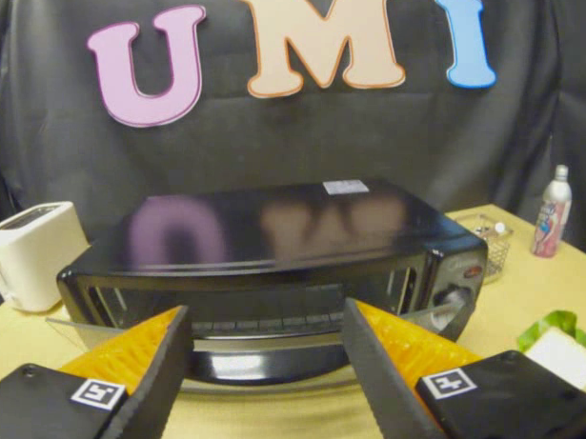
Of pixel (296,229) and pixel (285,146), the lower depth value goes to pixel (296,229).
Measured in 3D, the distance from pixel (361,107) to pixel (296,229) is 20 inches.
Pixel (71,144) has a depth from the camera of 25 inches.
